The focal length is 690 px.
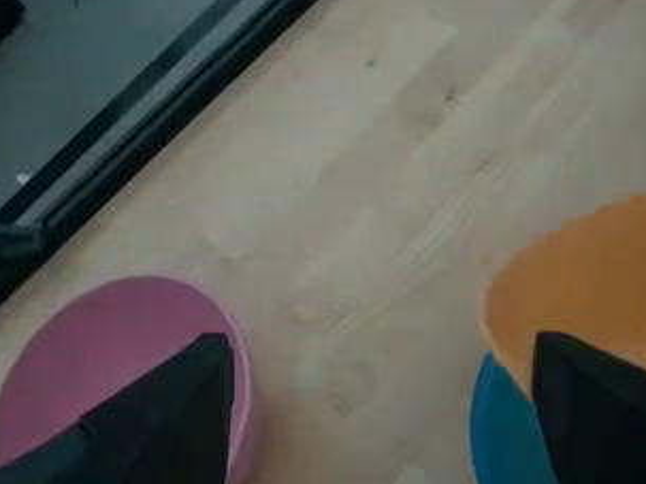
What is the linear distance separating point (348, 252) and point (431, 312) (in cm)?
6.9

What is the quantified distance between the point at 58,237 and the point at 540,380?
0.461m

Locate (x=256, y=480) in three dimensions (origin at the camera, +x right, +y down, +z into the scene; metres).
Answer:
(-0.037, 0.132, 0.381)

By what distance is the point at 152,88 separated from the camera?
1.763 m

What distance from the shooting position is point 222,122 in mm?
527

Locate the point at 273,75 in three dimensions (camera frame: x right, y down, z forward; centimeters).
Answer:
(-3.8, -12.9, 53.7)

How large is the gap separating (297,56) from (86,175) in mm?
185

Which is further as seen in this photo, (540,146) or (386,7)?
(386,7)

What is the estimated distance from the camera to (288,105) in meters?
0.517

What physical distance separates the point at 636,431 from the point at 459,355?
0.313 metres

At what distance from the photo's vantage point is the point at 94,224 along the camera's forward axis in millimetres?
512

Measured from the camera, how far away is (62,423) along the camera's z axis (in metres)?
0.391

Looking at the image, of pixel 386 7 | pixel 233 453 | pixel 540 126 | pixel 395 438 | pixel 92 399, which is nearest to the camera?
pixel 233 453

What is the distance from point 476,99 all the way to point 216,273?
0.212 meters

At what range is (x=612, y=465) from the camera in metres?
0.082

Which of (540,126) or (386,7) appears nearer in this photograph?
(540,126)

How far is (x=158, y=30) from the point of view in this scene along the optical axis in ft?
6.135

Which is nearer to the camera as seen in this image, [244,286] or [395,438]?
[395,438]

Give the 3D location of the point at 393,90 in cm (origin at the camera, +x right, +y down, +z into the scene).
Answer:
(5.0, -10.8, 49.6)

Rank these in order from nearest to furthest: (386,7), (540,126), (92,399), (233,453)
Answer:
1. (233,453)
2. (92,399)
3. (540,126)
4. (386,7)

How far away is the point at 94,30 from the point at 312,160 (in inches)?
66.36

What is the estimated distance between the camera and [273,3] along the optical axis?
56.0cm

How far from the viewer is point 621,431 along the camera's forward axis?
8.0 centimetres
